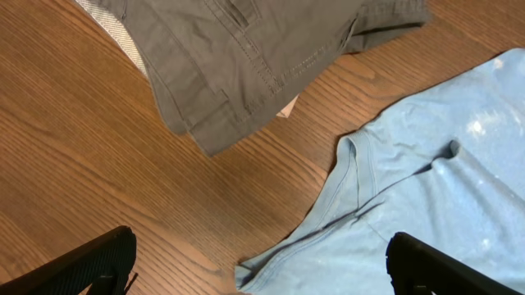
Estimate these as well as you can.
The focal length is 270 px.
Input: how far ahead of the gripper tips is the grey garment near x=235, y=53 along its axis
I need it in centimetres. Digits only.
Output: 18.1
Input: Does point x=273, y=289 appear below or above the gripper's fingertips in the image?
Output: below
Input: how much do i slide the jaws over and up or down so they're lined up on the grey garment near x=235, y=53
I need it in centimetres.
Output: left by 2.4 / up by 4.3
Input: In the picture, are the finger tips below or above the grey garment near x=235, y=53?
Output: below
